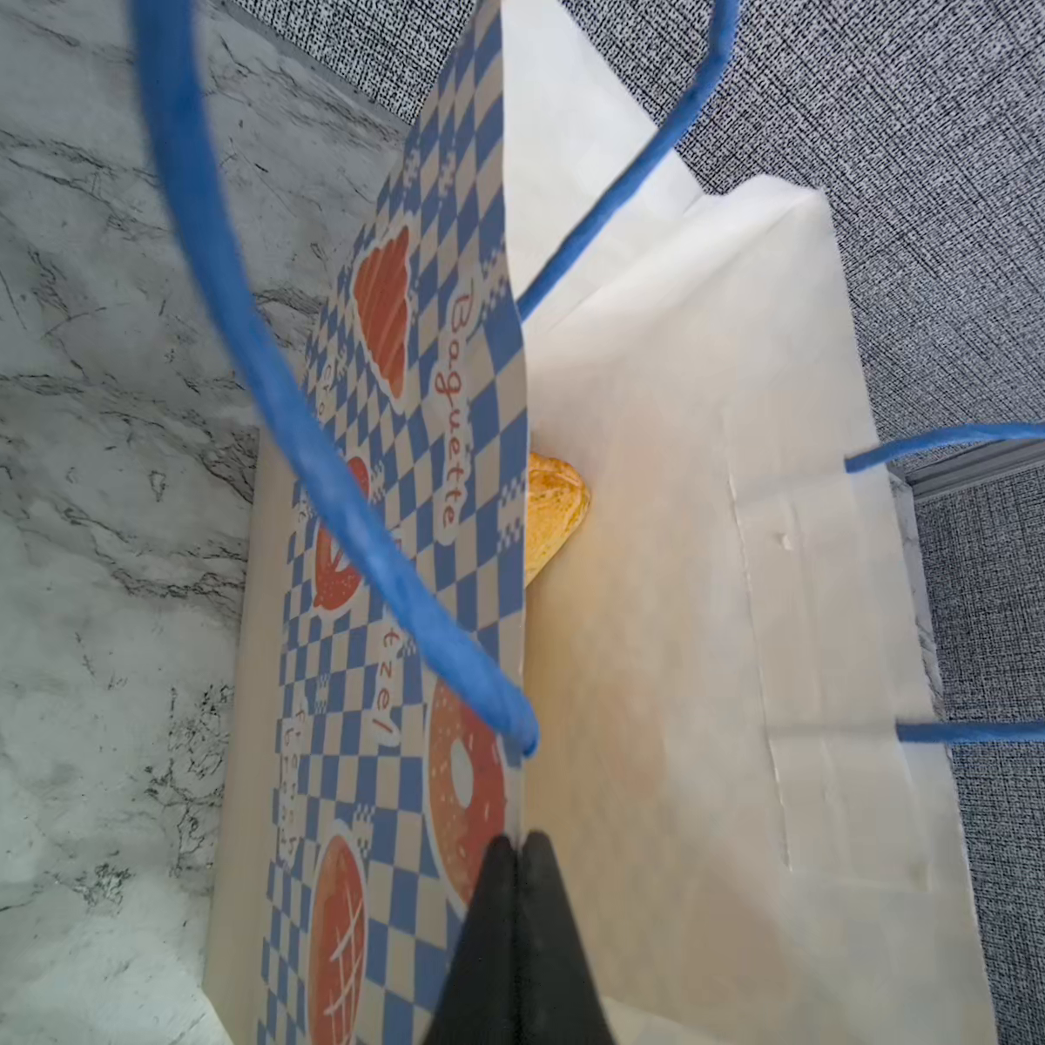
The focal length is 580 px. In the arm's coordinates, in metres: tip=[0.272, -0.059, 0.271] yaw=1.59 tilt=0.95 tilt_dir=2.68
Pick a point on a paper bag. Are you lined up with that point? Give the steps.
Paper bag: at (367, 821)
Going straight down, the gripper lands at: (411, 845)
Offset right in the picture ≈ -0.003 m
Offset up in the picture ≈ 0.003 m
Picture right, in the arm's axes = (cos(yaw), sin(yaw)) = (cos(1.59), sin(1.59)) = (-0.019, 1.000)
Picture up, in the arm's axes = (-sin(yaw), cos(yaw)) = (-1.000, -0.019)
Move = offset right × picture right + offset up × picture up = -0.003 × (-0.019, 1.000) + 0.003 × (-1.000, -0.019) = (-0.003, -0.003) m
Target = tip + move = (0.272, -0.059) + (-0.003, -0.003) = (0.269, -0.062) m
Distance to move = √((-0.003)² + (-0.003)²) = 0.004 m
Lined up (within 0.02 m)? 0.004 < 0.02, so yes
